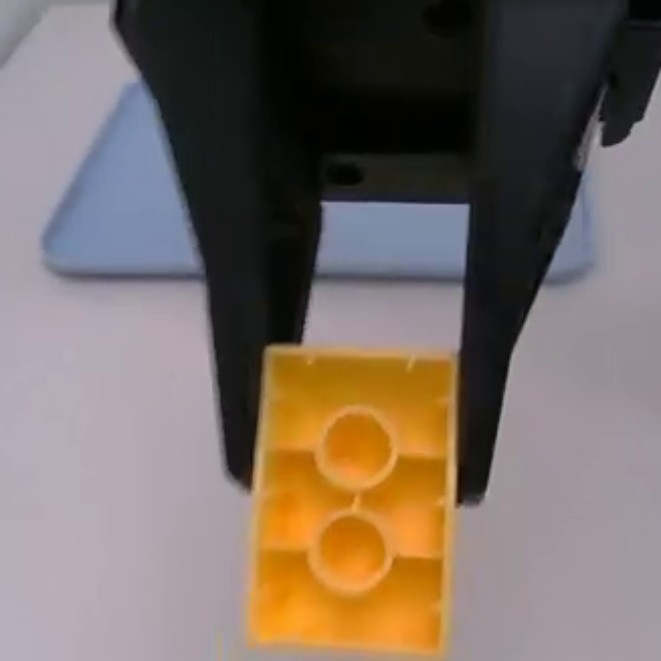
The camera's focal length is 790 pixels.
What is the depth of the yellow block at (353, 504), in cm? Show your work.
Real size: about 4.7 cm
Edge pixels: (346, 649), (361, 352)
Apparent size = sqrt((361 - 346)^2 + (649 - 352)^2) = 297 px
Depth = focal length * real size / apparent size = 790 * 4.7 / 297 = 12.5 cm
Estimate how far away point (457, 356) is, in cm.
12.6
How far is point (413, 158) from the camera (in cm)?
16.6
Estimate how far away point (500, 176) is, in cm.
11.7
